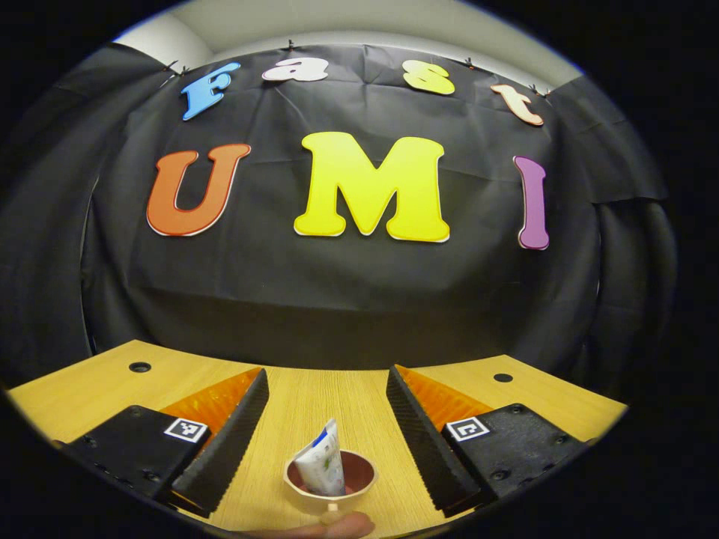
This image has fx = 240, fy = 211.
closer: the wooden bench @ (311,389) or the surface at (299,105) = the wooden bench @ (311,389)
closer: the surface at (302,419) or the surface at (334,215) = the surface at (302,419)
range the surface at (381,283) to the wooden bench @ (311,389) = 27.5 centimeters
